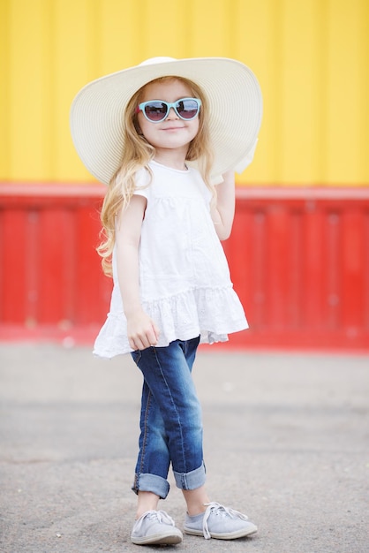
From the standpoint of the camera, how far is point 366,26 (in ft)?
32.5

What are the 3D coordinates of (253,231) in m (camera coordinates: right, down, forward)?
(0.44, -0.29, 9.81)

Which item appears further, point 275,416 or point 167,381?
point 275,416

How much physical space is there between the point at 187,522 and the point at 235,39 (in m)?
5.73

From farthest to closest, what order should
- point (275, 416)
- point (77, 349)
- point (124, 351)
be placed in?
point (77, 349), point (275, 416), point (124, 351)

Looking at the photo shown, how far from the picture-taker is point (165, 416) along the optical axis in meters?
4.48

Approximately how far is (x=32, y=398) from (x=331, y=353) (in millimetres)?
2577

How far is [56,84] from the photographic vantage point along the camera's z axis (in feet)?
32.9

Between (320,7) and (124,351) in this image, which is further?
(320,7)

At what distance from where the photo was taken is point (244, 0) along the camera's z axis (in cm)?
981

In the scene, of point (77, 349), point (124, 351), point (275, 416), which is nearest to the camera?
point (124, 351)

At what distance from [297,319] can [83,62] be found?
2172 millimetres

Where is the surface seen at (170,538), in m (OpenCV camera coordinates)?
(-0.04, 0.75, 4.38)

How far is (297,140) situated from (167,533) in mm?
5873

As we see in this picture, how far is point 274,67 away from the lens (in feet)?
32.6

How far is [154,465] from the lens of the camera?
4.57m

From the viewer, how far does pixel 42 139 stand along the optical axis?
10.0 meters

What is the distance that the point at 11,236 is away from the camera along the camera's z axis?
9.84 metres

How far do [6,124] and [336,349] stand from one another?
2604mm

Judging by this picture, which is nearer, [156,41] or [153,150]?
[153,150]

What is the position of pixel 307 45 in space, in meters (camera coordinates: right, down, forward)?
(0.80, -1.50, 9.92)

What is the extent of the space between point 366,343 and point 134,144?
17.6ft

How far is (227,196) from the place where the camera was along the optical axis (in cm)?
490
